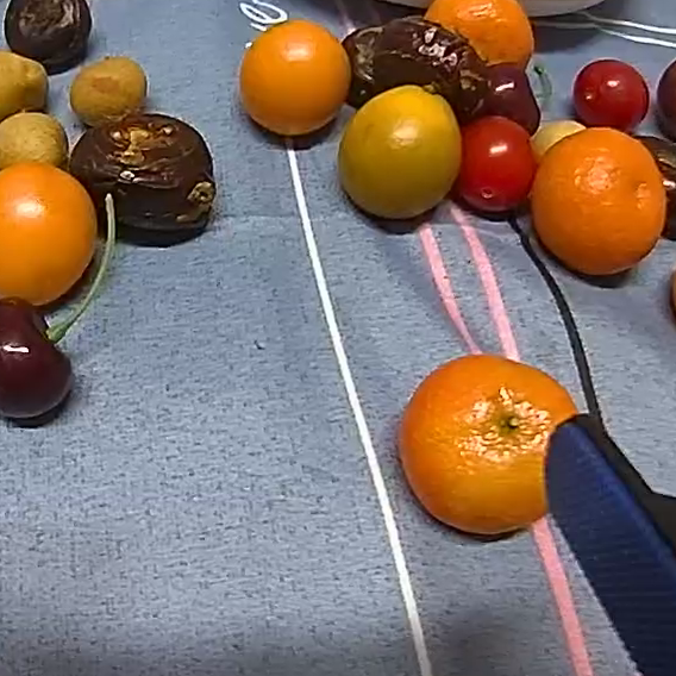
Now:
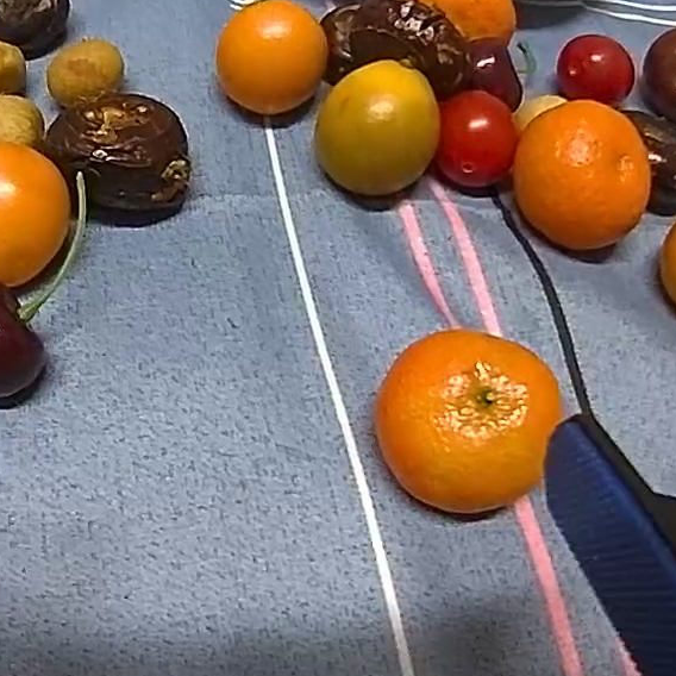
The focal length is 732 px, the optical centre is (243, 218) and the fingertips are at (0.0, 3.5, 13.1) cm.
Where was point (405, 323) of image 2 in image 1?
[427, 345]
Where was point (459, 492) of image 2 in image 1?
[481, 513]
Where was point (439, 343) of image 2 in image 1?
[464, 368]
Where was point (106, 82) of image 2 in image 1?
[131, 101]
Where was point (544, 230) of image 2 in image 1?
[561, 255]
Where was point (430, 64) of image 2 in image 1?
[453, 90]
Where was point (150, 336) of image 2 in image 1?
[177, 356]
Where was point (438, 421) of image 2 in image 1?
[462, 445]
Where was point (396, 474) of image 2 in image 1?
[419, 495]
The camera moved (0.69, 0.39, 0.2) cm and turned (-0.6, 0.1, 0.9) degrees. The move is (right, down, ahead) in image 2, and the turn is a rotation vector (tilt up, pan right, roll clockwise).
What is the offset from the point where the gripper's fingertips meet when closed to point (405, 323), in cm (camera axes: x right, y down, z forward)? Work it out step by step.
Match in image 1: (427, 345)
Lens distortion: too large to triangulate
Depth by eye ~ 19.4 cm
Right of the camera = (x - centre x) * depth / focal length = (405 - 243) * 19.4 / 732 = 4.3 cm
Down from the camera = (y - centre y) * depth / focal length = (323 - 218) * 19.4 / 732 = 2.8 cm
Offset = (right, down, depth) - fingertips = (4.3, 2.8, 19.4) - (0.0, 3.5, 13.1) = (4.3, -0.7, 6.3) cm
If I closed now, would that point be between the fingertips? no
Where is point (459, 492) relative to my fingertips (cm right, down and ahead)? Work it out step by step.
Match in image 1: (481, 513)
Lens distortion: too large to triangulate
Depth by eye ~ 14.2 cm
Right of the camera ~ 4.6 cm
Down from the camera ~ 5.8 cm
Offset = (right, down, depth) - fingertips = (4.6, 5.8, 14.2) - (0.0, 3.5, 13.1) = (4.6, 2.3, 1.1) cm
If I closed now, would that point be between the fingertips? no
